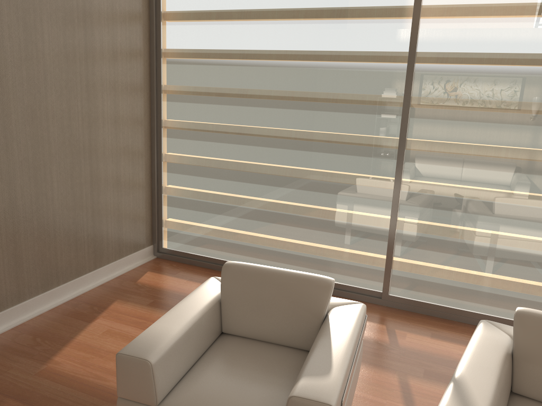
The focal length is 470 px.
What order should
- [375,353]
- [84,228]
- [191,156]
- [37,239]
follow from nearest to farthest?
[375,353] → [37,239] → [84,228] → [191,156]

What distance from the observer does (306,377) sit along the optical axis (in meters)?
1.75

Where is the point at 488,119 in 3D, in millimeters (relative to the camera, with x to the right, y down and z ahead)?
(1466, -561, 3159)

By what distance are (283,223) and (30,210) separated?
6.24 ft

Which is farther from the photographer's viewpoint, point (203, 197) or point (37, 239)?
point (203, 197)

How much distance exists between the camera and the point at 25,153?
3085mm

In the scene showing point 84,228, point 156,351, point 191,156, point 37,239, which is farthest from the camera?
point 191,156

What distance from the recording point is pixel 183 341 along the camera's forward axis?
2036mm

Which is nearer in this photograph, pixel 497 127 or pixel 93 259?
pixel 497 127

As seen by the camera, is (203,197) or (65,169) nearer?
(65,169)

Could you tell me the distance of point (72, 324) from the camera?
3.19m

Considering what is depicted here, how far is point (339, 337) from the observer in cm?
204

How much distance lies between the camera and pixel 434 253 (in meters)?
3.47

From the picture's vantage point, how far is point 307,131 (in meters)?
3.70

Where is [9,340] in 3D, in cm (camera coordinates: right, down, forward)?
(-165, 87, 296)

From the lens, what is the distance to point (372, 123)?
3.49m

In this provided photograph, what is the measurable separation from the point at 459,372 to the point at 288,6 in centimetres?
284

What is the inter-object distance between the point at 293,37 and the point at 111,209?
80.0 inches

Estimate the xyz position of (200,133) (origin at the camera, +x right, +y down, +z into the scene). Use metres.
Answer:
(-0.61, -0.61, 4.09)

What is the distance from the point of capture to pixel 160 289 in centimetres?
381

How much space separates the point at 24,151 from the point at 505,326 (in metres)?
3.00

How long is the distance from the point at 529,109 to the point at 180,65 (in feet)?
8.88

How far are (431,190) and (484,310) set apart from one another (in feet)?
3.14
